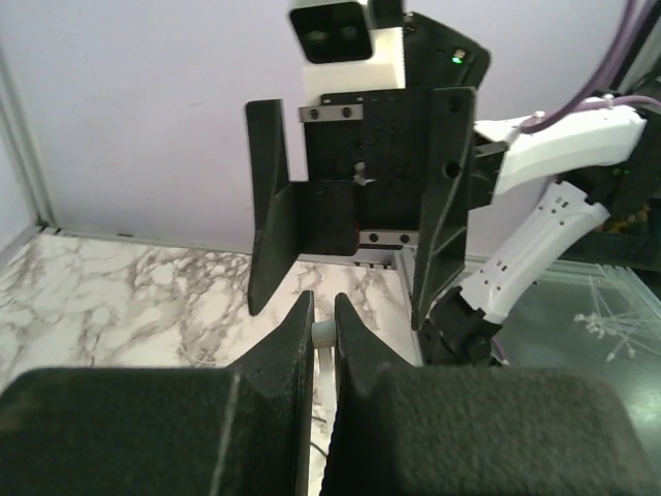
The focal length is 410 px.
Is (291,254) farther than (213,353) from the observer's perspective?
No

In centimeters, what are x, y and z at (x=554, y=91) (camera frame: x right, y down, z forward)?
(38.2, -26.9, 68.3)

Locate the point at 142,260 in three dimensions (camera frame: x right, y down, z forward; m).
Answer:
(-0.346, 0.021, 0.741)

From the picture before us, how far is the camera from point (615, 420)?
0.032 m

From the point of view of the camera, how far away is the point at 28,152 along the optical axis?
29.05 inches

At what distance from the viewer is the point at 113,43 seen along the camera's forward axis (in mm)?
641

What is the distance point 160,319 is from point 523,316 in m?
0.648

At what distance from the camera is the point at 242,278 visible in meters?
0.741

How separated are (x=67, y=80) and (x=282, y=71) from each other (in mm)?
362

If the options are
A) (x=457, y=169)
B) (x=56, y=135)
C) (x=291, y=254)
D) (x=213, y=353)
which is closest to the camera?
(x=457, y=169)

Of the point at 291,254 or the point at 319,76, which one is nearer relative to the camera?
the point at 319,76

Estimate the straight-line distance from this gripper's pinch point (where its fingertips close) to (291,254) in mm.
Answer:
114

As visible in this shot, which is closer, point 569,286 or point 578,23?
point 578,23

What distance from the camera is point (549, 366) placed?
67.7 cm

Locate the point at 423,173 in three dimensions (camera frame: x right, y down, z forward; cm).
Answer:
(5.4, -4.4, 23.4)

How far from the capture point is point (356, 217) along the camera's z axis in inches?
10.11

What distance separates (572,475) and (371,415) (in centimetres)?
1.5

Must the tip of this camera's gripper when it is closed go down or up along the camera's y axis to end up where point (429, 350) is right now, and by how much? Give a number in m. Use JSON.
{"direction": "down", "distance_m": 0.137}

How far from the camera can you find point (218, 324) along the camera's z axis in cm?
64.9

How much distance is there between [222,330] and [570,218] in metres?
0.512

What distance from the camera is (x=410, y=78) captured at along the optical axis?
276 millimetres

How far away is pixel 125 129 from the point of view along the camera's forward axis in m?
0.724

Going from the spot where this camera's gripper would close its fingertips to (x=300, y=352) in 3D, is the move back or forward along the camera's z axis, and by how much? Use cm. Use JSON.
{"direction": "back", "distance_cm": 6.0}

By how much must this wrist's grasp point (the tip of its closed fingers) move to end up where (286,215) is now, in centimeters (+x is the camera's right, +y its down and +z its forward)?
(-2.1, -3.9, 10.0)

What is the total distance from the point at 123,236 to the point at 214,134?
30.0 centimetres

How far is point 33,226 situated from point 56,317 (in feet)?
0.941

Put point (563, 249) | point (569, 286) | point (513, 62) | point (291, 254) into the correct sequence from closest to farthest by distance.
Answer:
point (291, 254)
point (563, 249)
point (513, 62)
point (569, 286)
